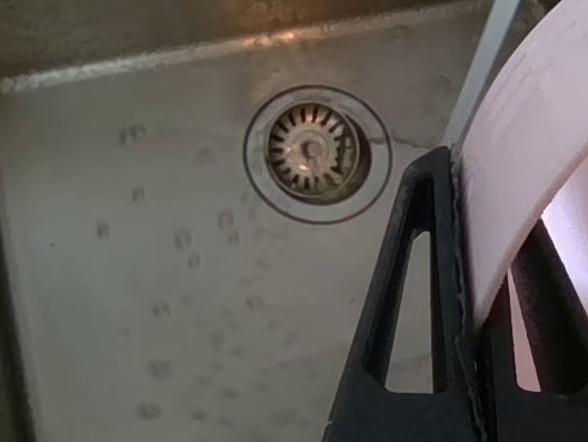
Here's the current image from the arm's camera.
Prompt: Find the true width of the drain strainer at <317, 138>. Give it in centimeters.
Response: That'd be about 12 centimetres.

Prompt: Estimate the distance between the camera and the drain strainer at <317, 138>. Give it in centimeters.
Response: Depth: 58 centimetres.

